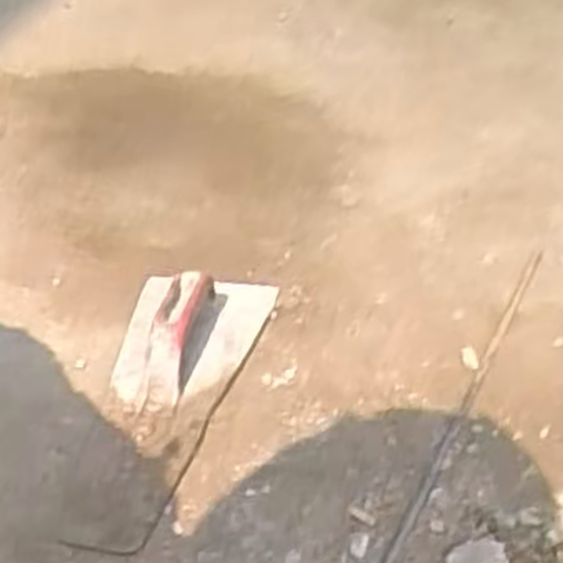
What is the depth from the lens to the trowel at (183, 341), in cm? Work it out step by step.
Edge pixels: (116, 397), (277, 288)
Actual span across the view: about 14.5 cm
Apparent span = sqrt((277 - 116)^2 + (397 - 288)^2) = 194 px
Focal length: about 1010 px
Distance from the camera = focal length * actual span / apparent span = 1010 * 14.5 / 194 = 75.5 cm
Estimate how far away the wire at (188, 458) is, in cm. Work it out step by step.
Edge pixels: (267, 319), (60, 543)
Actual span across the view: about 20.9 cm
Apparent span = sqrt((267 - 60)^2 + (543 - 319)^2) = 305 px
Distance from the camera = focal length * actual span / apparent span = 1010 * 20.9 / 305 = 69.2 cm
